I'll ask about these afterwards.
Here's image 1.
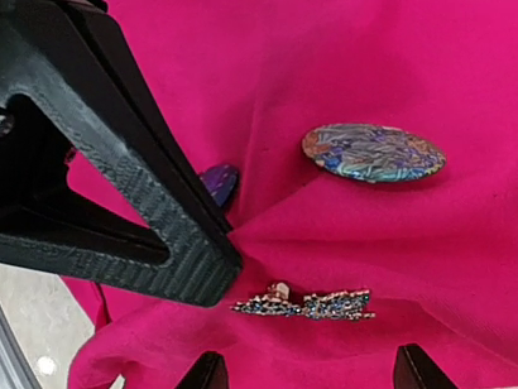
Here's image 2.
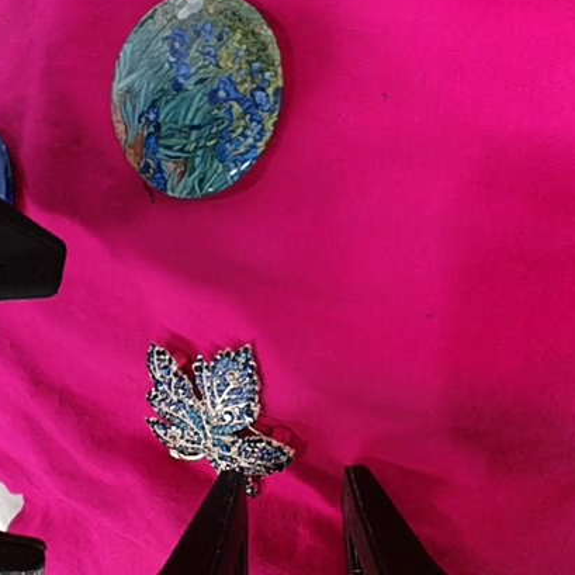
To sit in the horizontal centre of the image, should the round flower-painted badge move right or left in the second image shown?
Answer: right
